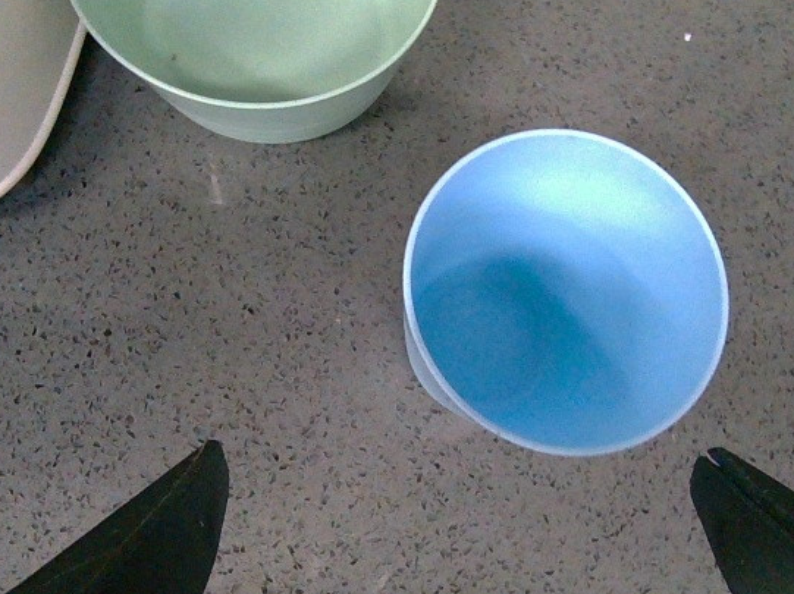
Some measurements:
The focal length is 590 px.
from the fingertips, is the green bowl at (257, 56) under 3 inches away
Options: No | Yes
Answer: No
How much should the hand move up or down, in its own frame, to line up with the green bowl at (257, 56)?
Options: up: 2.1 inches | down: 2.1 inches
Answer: up: 2.1 inches
